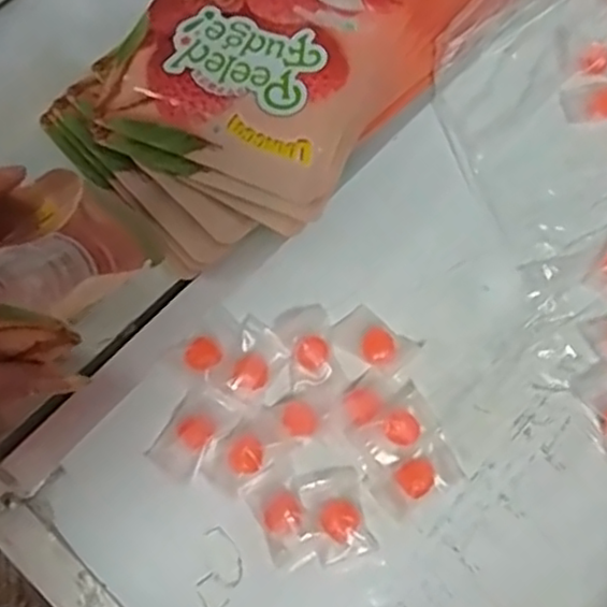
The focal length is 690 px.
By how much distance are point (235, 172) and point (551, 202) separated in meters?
0.204

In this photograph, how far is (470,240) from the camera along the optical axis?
0.437m

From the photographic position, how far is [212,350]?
0.420m

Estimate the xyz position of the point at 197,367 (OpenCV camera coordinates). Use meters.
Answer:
(-0.062, 0.039, 0.419)

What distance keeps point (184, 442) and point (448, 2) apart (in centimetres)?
33.5

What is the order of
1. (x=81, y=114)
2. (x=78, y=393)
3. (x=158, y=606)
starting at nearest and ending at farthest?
(x=158, y=606) → (x=78, y=393) → (x=81, y=114)

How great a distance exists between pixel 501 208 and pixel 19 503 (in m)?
0.339

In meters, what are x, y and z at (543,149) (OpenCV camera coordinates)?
(0.161, -0.103, 0.457)

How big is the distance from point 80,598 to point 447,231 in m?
0.303

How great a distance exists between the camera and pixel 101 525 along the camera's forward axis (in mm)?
401

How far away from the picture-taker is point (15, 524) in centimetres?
39.5

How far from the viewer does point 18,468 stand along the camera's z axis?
1.356ft

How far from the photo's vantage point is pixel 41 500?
1.335 feet

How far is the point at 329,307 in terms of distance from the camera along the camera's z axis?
17.01 inches

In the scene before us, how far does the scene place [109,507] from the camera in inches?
15.87

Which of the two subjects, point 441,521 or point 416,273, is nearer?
point 441,521

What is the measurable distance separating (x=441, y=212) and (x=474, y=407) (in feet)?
0.420

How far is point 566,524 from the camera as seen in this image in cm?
38.3

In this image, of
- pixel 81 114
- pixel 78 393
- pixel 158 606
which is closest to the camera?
pixel 158 606

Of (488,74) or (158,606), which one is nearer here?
(158,606)

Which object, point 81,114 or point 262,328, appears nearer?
point 262,328

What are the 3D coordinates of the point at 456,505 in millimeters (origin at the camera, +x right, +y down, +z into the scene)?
(88, 116, 390)

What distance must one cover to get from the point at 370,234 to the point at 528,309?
11.0cm
